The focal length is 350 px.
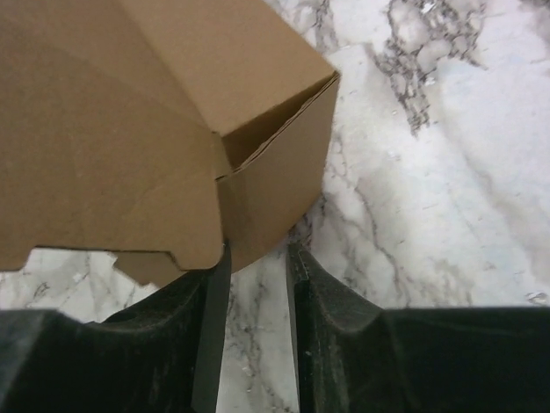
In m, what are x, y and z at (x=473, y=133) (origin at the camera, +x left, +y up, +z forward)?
(-0.111, 0.041, 0.193)

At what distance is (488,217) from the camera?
0.179m

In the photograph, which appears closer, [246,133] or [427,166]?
[246,133]

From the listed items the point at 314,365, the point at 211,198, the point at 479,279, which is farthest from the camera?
the point at 479,279

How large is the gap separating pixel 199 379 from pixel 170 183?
0.051m

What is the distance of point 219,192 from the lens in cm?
11.7

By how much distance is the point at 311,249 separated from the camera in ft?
0.644

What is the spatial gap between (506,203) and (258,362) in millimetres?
155

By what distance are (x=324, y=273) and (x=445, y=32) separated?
0.192m

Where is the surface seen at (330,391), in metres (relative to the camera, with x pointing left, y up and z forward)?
(-0.010, -0.034, 0.064)

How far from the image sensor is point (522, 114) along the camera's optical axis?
0.189 metres

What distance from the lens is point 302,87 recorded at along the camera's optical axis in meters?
0.118

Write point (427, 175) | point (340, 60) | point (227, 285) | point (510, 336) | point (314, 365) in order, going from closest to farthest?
1. point (510, 336)
2. point (314, 365)
3. point (227, 285)
4. point (427, 175)
5. point (340, 60)

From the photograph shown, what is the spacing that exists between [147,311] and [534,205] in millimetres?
191

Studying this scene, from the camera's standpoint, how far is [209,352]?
0.098m

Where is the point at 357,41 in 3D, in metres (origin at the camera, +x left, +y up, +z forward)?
(-0.054, 0.109, 0.228)

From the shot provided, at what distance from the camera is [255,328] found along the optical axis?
0.191 metres

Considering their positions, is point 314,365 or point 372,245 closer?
point 314,365

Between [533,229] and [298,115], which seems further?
[533,229]

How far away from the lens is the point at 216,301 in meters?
0.109

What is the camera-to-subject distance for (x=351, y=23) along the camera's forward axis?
23.3 cm

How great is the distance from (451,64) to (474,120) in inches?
1.57

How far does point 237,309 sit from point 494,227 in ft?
0.472
